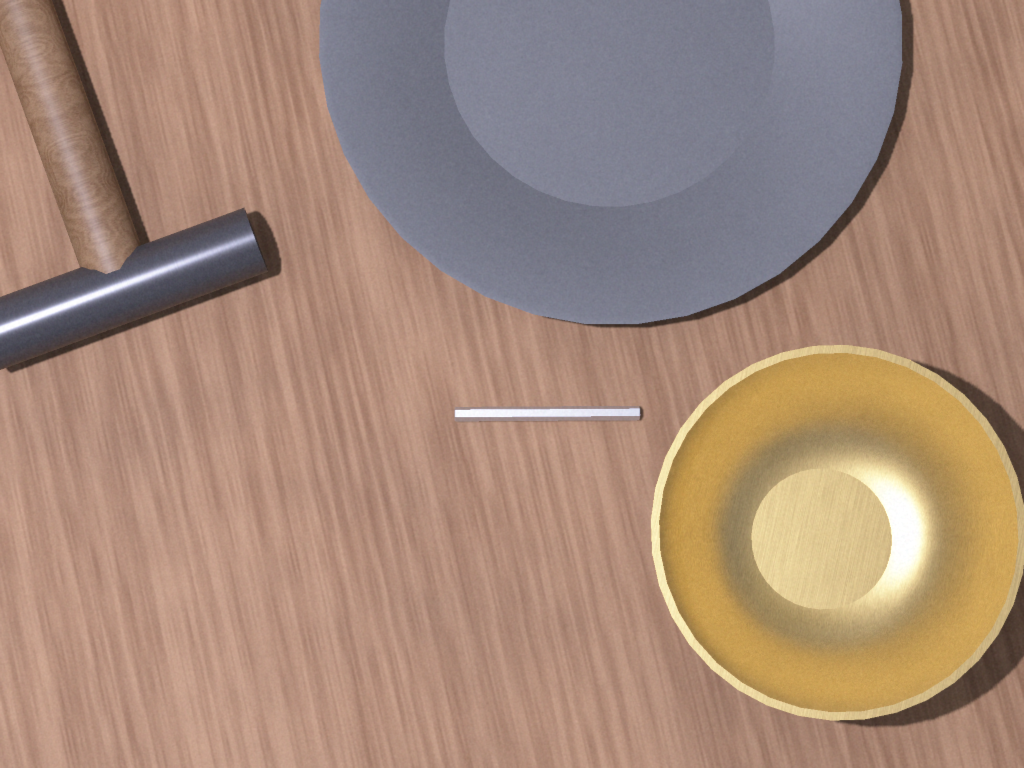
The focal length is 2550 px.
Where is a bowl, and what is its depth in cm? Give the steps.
Location: (838, 532)
Edges: (837, 345), (837, 719)
Span in the image = 719 - 345 = 374 px
Real span ≈ 13.7 cm
Depth = focal length × real span / span in the image = 2550 × 13.7 / 374 = 93.4 cm
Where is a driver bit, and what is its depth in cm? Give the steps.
Location: (547, 413)
Edges: (455, 413), (639, 413)
Span in the image = 639 - 455 = 184 px
Real span ≈ 7.1 cm
Depth = focal length × real span / span in the image = 2550 × 7.1 / 184 = 98.4 cm
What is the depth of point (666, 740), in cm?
98.0
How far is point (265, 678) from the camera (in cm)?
98.2
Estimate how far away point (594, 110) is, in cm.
100.5
